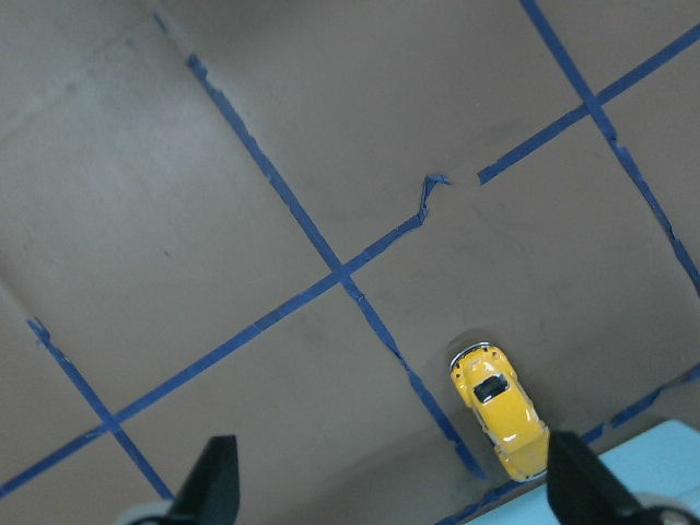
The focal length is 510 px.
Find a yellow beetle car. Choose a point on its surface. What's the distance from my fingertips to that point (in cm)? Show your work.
Where the fingertips would meet: pixel (390, 449), depth ≈ 16.0 cm
Yellow beetle car: pixel (485, 377), depth ≈ 40.0 cm
Ahead = object depth − fingertip depth = 40.0 − 16.0 = 24.0 cm
Right of the fingertips ≈ 9.1 cm
Down from the fingertips ≈ 3.4 cm
Straight-line distance = √(ahead² + right² + down²) = √(24.0² + 9.1² + 3.4²) = 25.9 cm
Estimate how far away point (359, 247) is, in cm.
41.7
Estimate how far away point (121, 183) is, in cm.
41.4
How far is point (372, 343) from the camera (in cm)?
42.9
